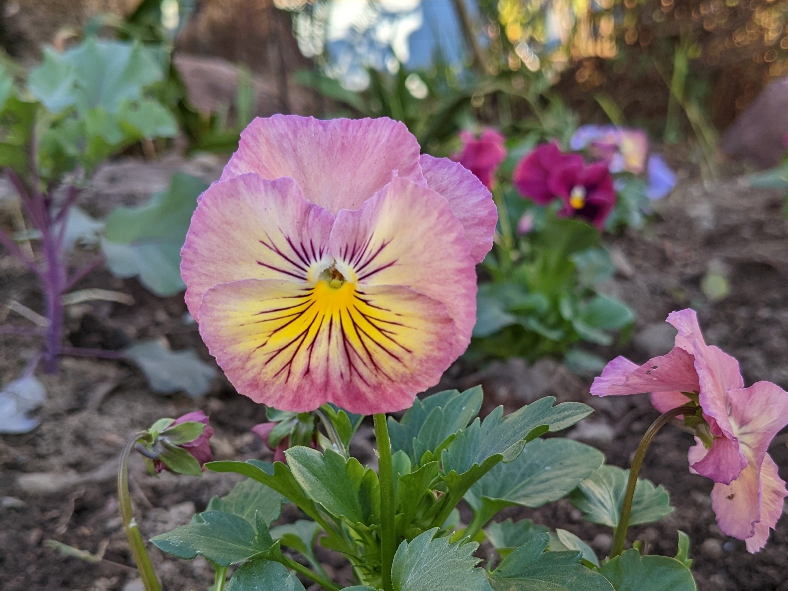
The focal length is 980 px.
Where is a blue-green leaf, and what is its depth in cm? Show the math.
Location: (611, 498)
Edges: (573, 493), (672, 508)
Apparent span = √((672 − 573)² + (508 − 493)²) = 100 px
Actual span ≈ 2.4 cm
Distance from the camera = focal length × actual span ÷ apparent span = 980 × 2.4 ÷ 100 = 23.5 cm
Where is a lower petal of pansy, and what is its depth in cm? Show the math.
Location: (327, 343)
Edges: (201, 332), (450, 353)
Apparent span = √((450 − 201)² + (353 − 332)²) = 250 px
Actual span ≈ 4.8 cm
Distance from the camera = focal length × actual span ÷ apparent span = 980 × 4.8 ÷ 250 = 18.8 cm
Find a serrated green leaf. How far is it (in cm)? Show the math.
Location: (502, 437)
Edges: (443, 469), (580, 403)
Apparent span = √((580 − 443)² + (469 − 403)²) = 152 px
Actual span ≈ 3.3 cm
Distance from the camera = focal length × actual span ÷ apparent span = 980 × 3.3 ÷ 152 = 21.3 cm
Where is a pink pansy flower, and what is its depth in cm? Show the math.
Location: (336, 264)
Edges: (204, 337), (480, 183)
Apparent span = √((480 − 204)² + (337 − 183)²) = 316 px
Actual span ≈ 6.1 cm
Distance from the camera = focal length × actual span ÷ apparent span = 980 × 6.1 ÷ 316 = 18.9 cm
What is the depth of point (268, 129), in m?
0.191
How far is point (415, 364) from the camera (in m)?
0.186
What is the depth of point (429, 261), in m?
0.182
